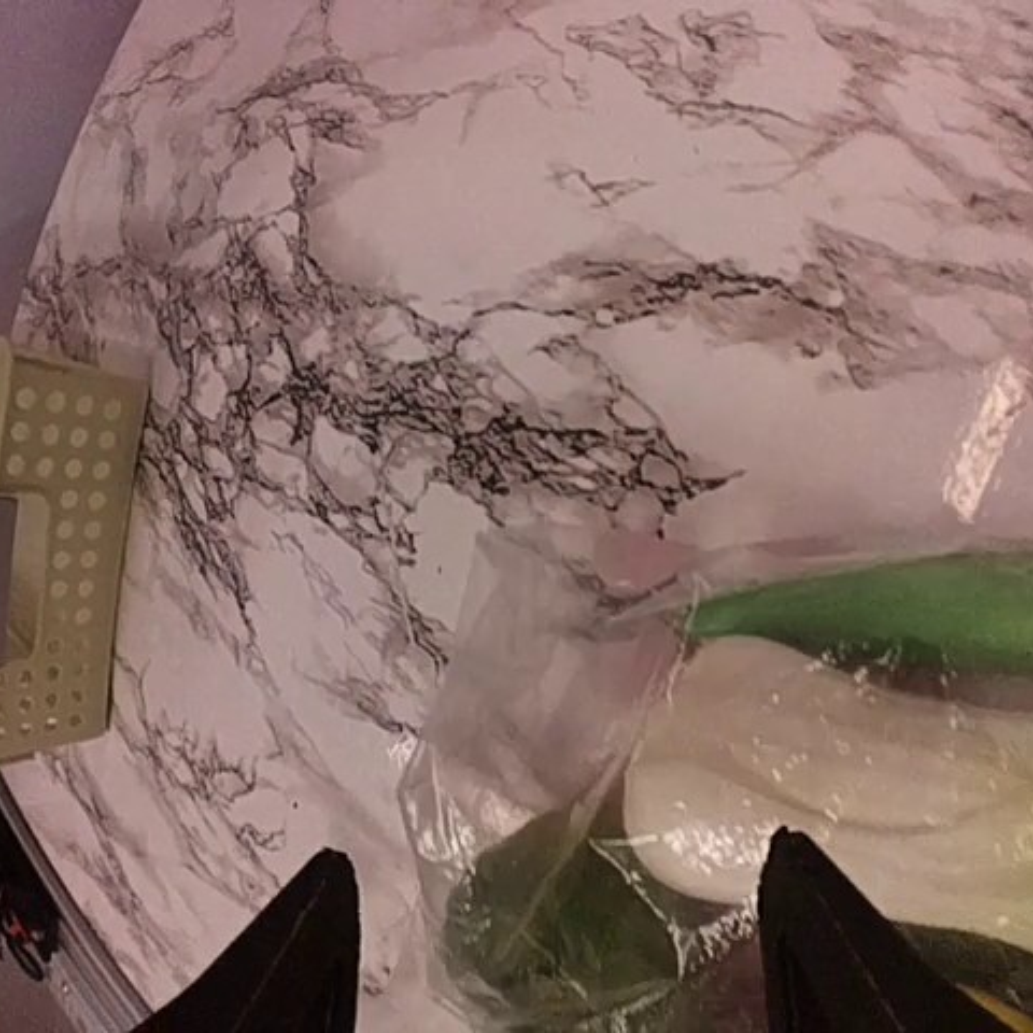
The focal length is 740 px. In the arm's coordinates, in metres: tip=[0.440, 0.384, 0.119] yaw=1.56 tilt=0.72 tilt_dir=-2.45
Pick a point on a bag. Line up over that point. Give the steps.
Bag: at (1003, 730)
Spot straight below the gripper: (743, 731)
Offset right in the picture ≈ 0.066 m
Offset up in the picture ≈ 0.009 m
Picture right, in the arm's axes = (cos(yaw), sin(yaw)) = (cos(1.56), sin(1.56)) = (0.011, 1.000)
Picture up, in the arm's axes = (-sin(yaw), cos(yaw)) = (-1.000, 0.011)
Move = offset right · picture right + offset up · picture up = 0.066 · (0.011, 1.000) + 0.009 · (-1.000, 0.011) = (-0.008, 0.066) m
Target = tip + move = (0.440, 0.384) + (-0.008, 0.066) = (0.432, 0.450) m
Length of the move = √((-0.008)² + 0.066²) = 0.066 m
Lined up before the move (within 0.02 m)? 0.066 ≥ 0.02, so no
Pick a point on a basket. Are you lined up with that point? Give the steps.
Basket: at (9, 461)
Spot straight below the gripper: (743, 731)
Offset right in the picture ≈ -0.272 m
Offset up in the picture ≈ 0.086 m
Picture right, in the arm's axes = (cos(yaw), sin(yaw)) = (cos(1.56), sin(1.56)) = (0.011, 1.000)
Picture up, in the arm's axes = (-sin(yaw), cos(yaw)) = (-1.000, 0.011)
Move = offset right · picture right + offset up · picture up = -0.272 · (0.011, 1.000) + 0.086 · (-1.000, 0.011) = (-0.089, -0.271) m
Target = tip + move = (0.440, 0.384) + (-0.089, -0.271) = (0.351, 0.113) m
Length of the move = √((-0.089)² + (-0.271)²) = 0.285 m
Lined up (within 0.02 m)? 0.285 ≥ 0.02, so no
